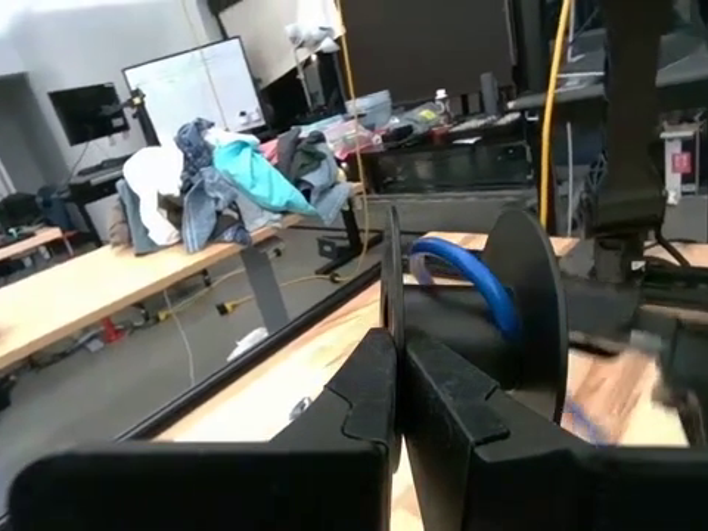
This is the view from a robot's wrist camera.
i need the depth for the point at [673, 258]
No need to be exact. 65 cm.
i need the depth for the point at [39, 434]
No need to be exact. 219 cm.
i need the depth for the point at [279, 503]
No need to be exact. 4 cm.
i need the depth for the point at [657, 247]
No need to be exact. 68 cm.
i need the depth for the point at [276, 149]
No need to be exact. 159 cm.
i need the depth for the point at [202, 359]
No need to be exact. 247 cm.
